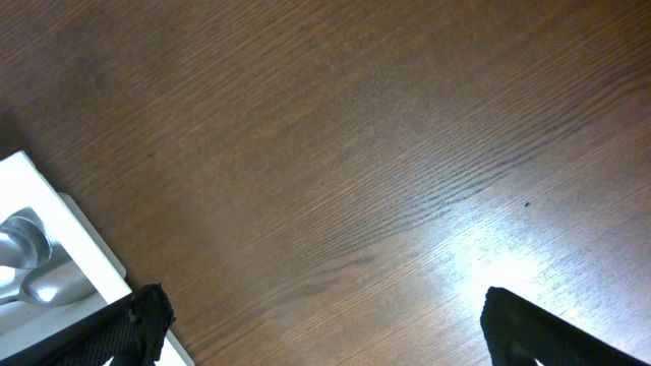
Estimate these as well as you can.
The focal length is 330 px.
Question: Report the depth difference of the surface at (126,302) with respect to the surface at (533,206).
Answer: -0.205 meters, approximately.

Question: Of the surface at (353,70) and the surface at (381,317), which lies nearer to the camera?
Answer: The surface at (353,70).

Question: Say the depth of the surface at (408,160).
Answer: 0.267 meters, roughly.

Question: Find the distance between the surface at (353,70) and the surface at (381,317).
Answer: About 0.213 meters, straight-line.

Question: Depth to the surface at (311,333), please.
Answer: Looks like 0.293 meters.

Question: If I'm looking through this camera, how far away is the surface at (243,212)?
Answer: Depth: 0.267 meters.

